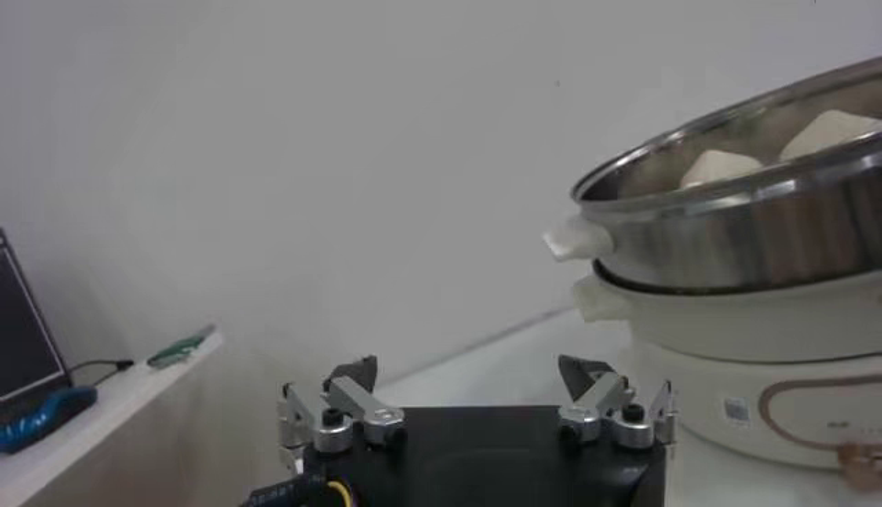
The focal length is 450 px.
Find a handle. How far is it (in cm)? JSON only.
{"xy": [576, 240], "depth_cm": 36.1}
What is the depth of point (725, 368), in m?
0.31
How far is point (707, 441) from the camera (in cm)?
36.6
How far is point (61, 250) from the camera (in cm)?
70.7
